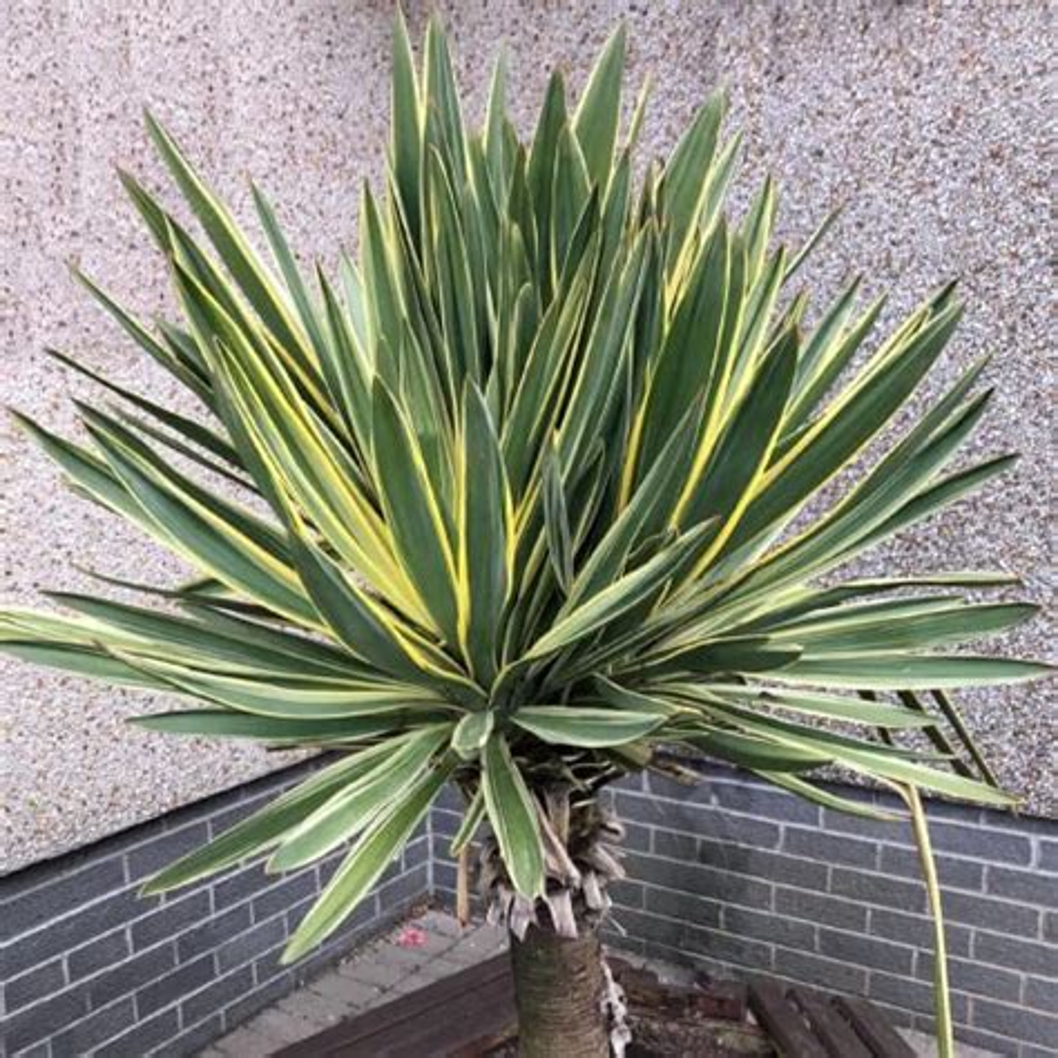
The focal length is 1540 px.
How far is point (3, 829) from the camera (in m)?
1.727
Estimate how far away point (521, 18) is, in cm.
209.3
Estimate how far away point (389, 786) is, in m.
1.163
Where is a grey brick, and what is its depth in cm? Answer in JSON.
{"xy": [699, 880], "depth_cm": 212.0}
